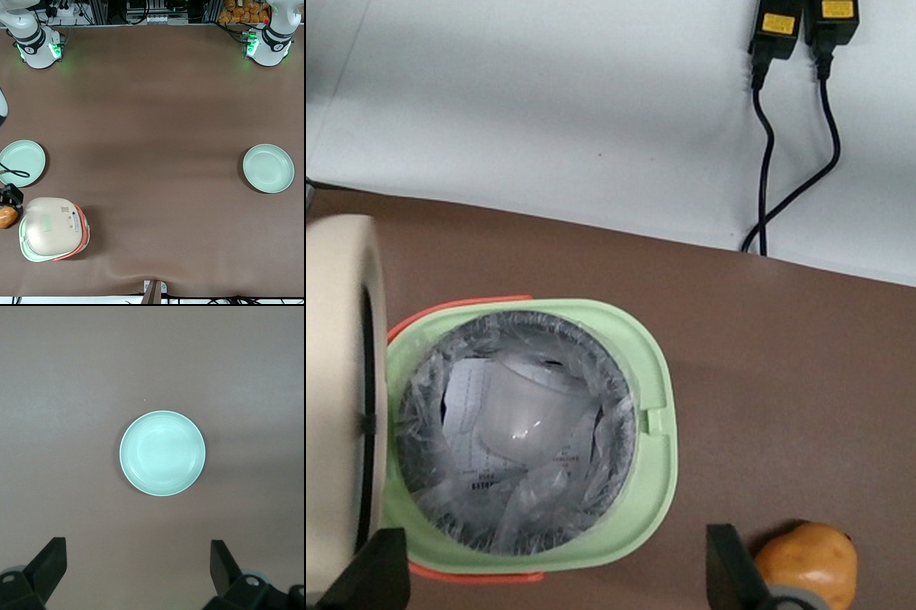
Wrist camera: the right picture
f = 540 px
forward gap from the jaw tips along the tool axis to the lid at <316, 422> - 47 mm
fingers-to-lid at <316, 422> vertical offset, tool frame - 16 mm up
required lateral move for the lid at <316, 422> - Left
